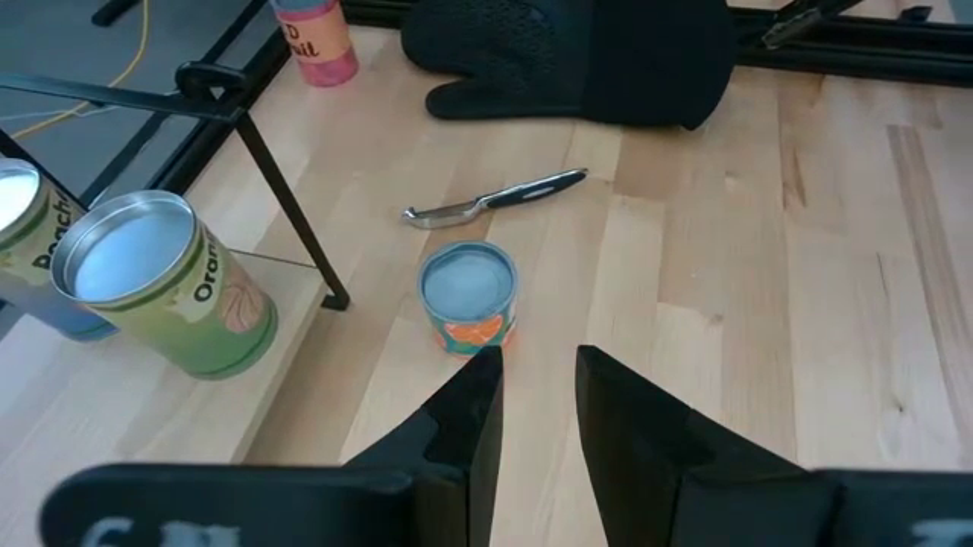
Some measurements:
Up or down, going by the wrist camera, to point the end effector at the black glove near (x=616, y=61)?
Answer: Up from the camera's view.
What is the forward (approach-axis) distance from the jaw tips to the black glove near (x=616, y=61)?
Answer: About 41.5 centimeters along the axis.
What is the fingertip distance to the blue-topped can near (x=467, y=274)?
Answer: 22.2 centimeters, roughly.
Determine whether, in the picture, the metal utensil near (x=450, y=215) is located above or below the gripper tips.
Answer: The metal utensil near (x=450, y=215) appears above the gripper tips in the picture.
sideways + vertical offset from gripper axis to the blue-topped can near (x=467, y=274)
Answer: Shift 2.7 centimeters left and 5.4 centimeters down.
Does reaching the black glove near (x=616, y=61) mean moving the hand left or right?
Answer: Looks like right.
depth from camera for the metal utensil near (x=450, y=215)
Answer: It's 41.3 centimeters away.
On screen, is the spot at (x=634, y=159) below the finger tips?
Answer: No.
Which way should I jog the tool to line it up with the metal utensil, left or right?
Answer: The metal utensil? left.
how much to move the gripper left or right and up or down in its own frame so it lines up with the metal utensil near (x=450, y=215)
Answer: Shift 4.5 centimeters left and 3.5 centimeters down.
